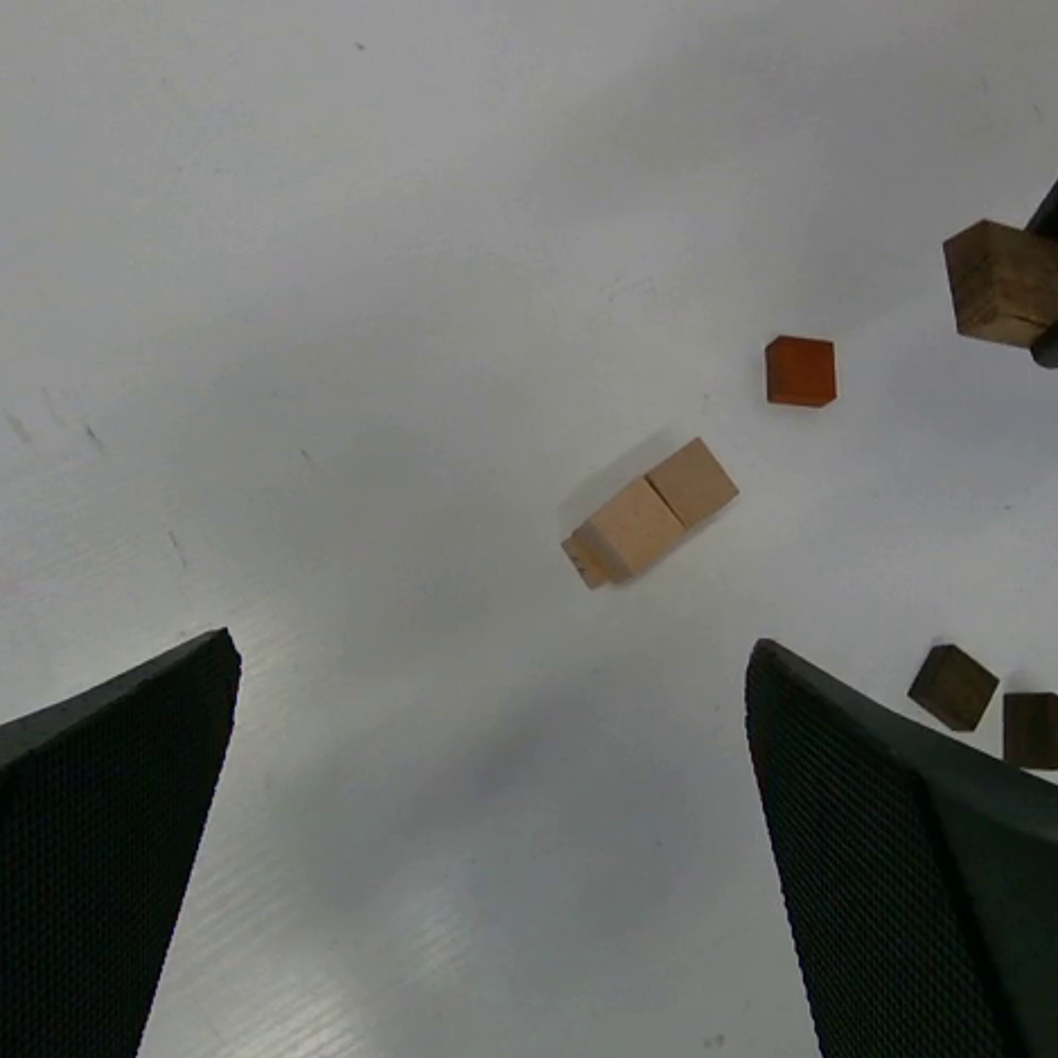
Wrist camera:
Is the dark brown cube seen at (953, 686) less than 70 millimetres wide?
Yes.
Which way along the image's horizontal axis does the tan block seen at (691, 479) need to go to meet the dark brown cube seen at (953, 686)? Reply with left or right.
right
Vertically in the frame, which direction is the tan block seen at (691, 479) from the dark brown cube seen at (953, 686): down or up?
up
